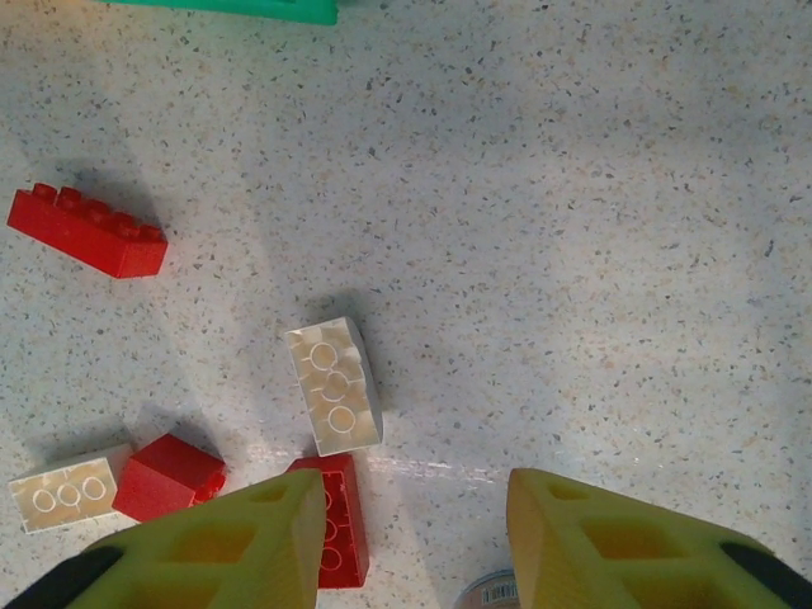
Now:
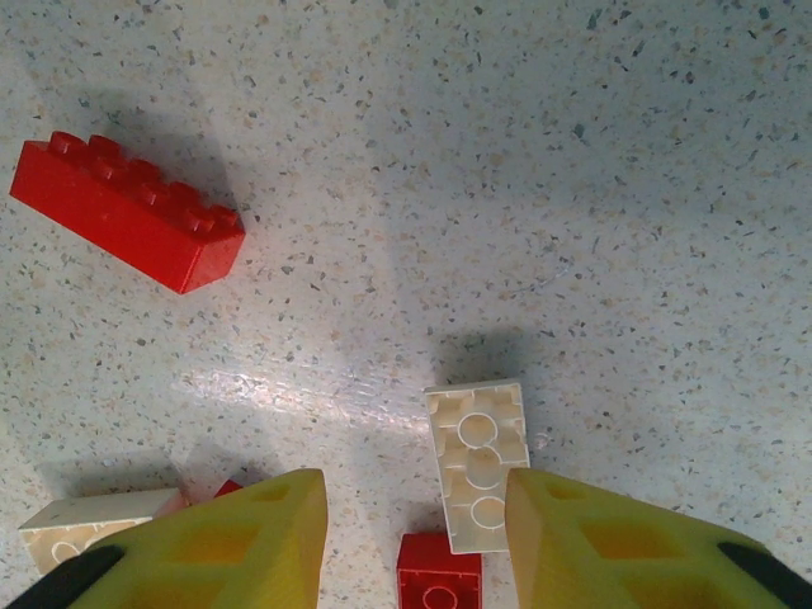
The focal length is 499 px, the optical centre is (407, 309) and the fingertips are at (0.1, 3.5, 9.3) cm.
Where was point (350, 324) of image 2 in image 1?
[243, 299]
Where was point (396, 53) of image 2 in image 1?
[253, 117]
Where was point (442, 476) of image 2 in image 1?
[306, 397]
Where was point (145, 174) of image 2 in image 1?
[96, 207]
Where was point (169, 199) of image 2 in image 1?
[110, 219]
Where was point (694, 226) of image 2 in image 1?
[457, 204]
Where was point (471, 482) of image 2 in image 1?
[325, 397]
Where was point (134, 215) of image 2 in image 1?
[86, 229]
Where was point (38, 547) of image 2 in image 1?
[23, 496]
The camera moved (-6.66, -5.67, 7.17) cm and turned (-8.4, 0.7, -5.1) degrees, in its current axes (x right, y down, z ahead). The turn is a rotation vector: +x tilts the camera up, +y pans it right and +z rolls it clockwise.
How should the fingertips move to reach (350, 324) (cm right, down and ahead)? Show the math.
Match in image 1: (243, 299)
Lens distortion: small
Without the rotation = (243, 299) rotated by (8.4, -0.7, 5.1) degrees = (238, 210)
Parallax in y = 210 - 324 = -114 px
Pixels from centre = 210 - 309 = -99 px
Depth = (focal length * move down - pixels from centre * move ahead) / parallax = (499 * (-5.67) - (-99) * 7.17) / (-114) = (-2829.33 - (-709.83)) / (-114) = -2119.5 / (-114) = 18.6 cm
Right of the camera = (x - centre x) * depth / focal length = (350 - 407) * 18.6 / 499 = -2.1 cm
Down from the camera = (y - centre y) * depth / focal length = (324 - 309) * 18.6 / 499 = 0.6 cm
Offset = (right, down, depth) - fingertips = (-2.1, 0.6, 18.6) - (0.1, 3.5, 9.3) = (-2.2, -2.9, 9.3) cm
Would the fingertips close on that exact spot? no
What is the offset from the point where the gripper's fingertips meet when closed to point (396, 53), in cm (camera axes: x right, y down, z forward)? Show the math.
Match in image 1: (253, 117)
Lens distortion: small
Without the rotation = (253, 117) rotated by (8.4, -0.7, 5.1) degrees = (257, 12)
Parallax in x = 257 - 396 = -139 px
Pixels from centre = 257 - 407 = -150 px
Depth = (focal length * move right - pixels from centre * move ahead) / parallax = (499 * (-6.66) - (-150) * 7.17) / (-139) = (-3323.34 - (-1075.5)) / (-139) = -2247.84 / (-139) = 16.2 cm
Right of the camera = (x - centre x) * depth / focal length = (396 - 407) * 16.2 / 499 = -0.4 cm
Down from the camera = (y - centre y) * depth / focal length = (53 - 309) * 16.2 / 499 = -8.3 cm
Offset = (right, down, depth) - fingertips = (-0.4, -8.3, 16.2) - (0.1, 3.5, 9.3) = (-0.5, -11.8, 6.9) cm
Would the fingertips close on that exact spot? no
